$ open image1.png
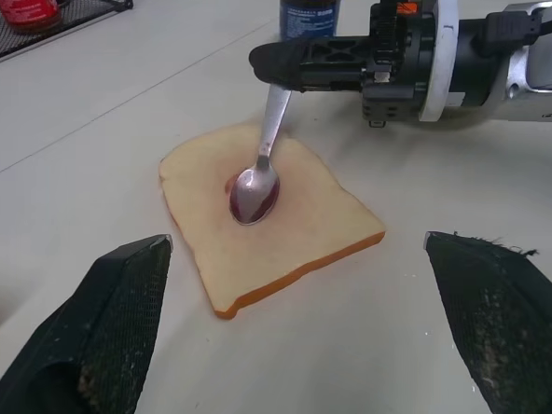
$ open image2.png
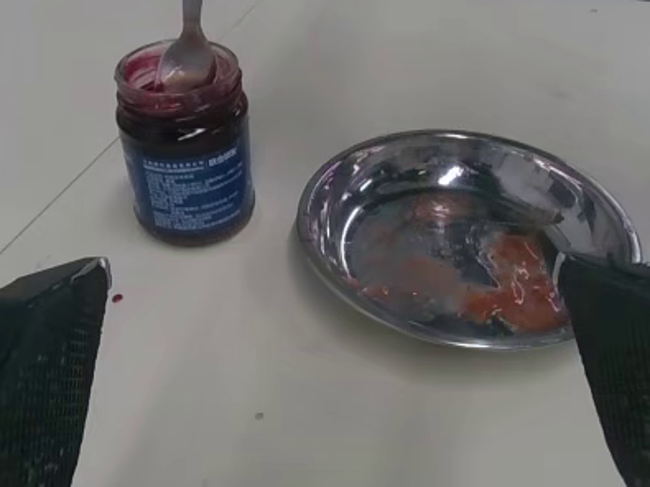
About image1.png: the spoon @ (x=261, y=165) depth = 0.238 m.
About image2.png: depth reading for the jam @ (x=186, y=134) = 0.263 m.
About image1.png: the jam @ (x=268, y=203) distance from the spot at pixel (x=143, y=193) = 0.084 m.
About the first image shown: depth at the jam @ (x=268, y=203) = 0.229 m.
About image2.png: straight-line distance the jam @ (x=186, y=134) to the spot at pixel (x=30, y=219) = 0.106 m.
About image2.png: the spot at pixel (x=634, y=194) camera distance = 0.337 m.
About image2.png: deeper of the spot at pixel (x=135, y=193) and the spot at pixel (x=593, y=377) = The spot at pixel (x=135, y=193).
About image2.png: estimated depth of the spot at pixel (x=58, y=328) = 0.077 m.
